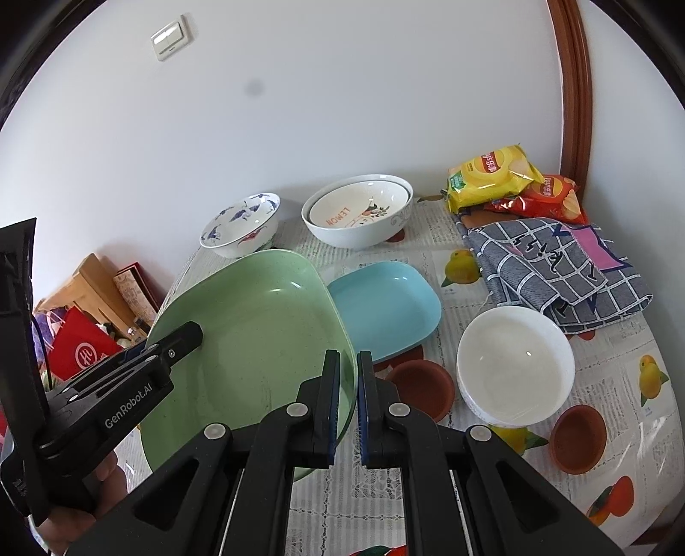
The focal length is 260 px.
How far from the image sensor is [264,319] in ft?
0.56

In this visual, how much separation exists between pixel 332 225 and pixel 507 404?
1.332ft

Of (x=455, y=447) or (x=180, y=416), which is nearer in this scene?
(x=455, y=447)

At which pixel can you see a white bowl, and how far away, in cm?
[513,368], 22.8 cm

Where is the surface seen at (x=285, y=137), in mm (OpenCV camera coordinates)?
(-126, -312, 459)

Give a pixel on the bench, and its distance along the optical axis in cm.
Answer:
(428,257), 38.0 cm

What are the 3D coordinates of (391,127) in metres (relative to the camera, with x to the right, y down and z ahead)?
(0.086, -0.323, 0.440)

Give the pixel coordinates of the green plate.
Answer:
(257, 334)

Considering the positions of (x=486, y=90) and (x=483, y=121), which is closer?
(x=486, y=90)

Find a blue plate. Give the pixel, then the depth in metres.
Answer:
[385, 308], 0.341 metres

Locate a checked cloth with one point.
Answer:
[552,265]

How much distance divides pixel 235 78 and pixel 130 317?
0.87 meters

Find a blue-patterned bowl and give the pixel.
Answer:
(242, 231)

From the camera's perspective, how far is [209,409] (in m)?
0.14

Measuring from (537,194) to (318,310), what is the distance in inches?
17.13

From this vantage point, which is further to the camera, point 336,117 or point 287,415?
point 336,117

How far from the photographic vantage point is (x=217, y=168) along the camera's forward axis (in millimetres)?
496

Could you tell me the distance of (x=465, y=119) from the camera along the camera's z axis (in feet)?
1.35

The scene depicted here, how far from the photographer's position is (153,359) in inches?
3.90

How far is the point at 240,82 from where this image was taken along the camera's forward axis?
359mm

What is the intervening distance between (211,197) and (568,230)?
0.72m

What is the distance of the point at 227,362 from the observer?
0.517 ft

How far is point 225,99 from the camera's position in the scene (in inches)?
15.10
